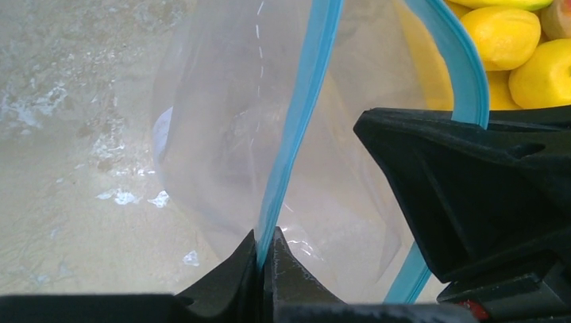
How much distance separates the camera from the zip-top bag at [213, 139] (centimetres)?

34.4 centimetres.

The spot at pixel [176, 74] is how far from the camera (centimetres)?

33.5 centimetres.

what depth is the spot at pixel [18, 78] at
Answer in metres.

0.312 metres.

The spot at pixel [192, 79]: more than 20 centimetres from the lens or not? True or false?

True.

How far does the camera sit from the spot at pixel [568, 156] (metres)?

0.086 metres.

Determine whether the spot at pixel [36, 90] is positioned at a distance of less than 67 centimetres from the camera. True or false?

True.

